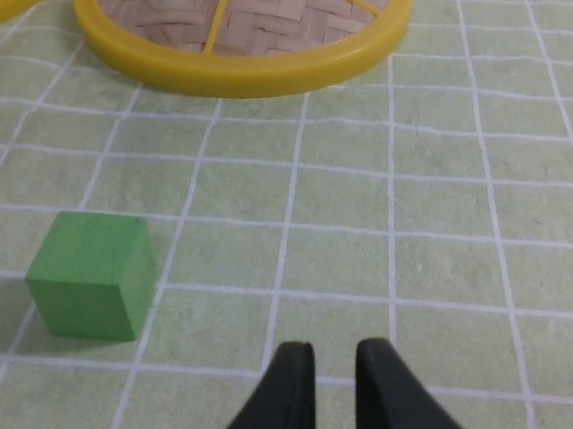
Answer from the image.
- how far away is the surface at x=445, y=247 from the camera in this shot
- ~11.6 inches
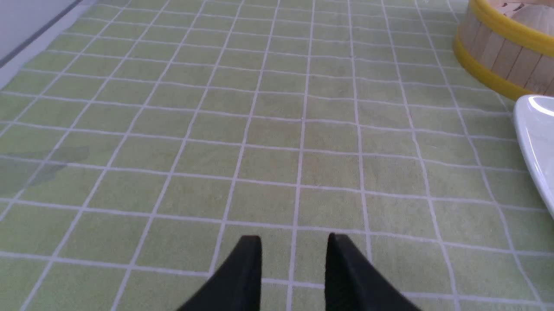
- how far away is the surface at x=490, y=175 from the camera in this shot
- ~12.2 inches
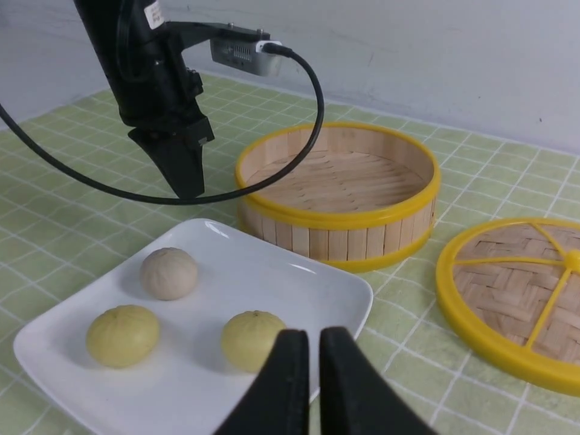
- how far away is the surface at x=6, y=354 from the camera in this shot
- ~18.3 inches
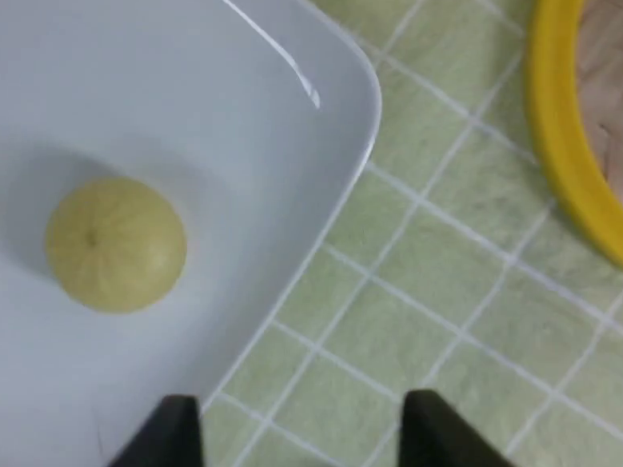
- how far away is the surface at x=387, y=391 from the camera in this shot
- ~12.5 inches
